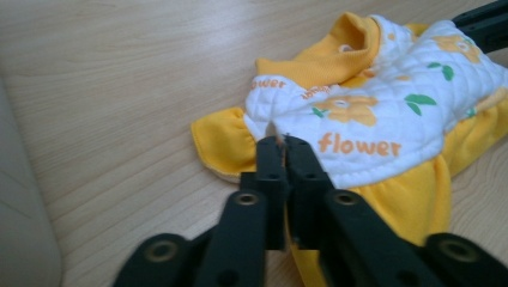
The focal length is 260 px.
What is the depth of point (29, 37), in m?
0.198
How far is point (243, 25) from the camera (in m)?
0.237
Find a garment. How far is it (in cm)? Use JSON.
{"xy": [391, 95], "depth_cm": 11.2}
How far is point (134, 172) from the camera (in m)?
0.152
